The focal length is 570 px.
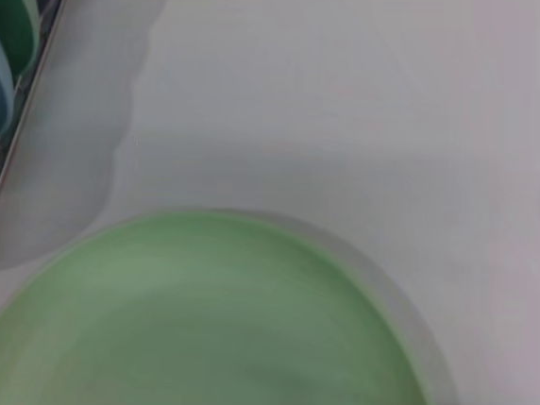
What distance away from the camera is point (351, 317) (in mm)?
217

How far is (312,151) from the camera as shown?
0.838 ft

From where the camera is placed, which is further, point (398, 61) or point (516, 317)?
point (398, 61)

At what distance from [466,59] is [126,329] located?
0.614 feet

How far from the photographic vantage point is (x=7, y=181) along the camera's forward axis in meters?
0.298

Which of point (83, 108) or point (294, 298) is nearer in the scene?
point (294, 298)

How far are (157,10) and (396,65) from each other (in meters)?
0.137

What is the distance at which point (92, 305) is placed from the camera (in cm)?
24.6

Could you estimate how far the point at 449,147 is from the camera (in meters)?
0.238

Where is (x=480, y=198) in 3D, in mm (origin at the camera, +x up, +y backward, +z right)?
(2, -227, 83)

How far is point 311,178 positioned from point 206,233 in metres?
0.052

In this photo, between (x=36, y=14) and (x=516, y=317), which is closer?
(x=516, y=317)

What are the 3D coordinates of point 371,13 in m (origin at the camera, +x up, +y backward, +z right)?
(0.090, -0.274, 0.048)

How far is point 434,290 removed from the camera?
8.61 inches

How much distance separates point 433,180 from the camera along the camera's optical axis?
0.235m

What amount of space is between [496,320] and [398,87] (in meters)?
0.108

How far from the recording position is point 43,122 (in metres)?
0.306

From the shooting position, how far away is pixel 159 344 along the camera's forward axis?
23.8 centimetres

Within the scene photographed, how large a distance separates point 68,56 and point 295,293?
0.633 feet

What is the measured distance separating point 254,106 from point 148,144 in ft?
0.184

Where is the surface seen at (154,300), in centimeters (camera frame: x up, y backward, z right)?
(-4.2, -24.4, -4.9)
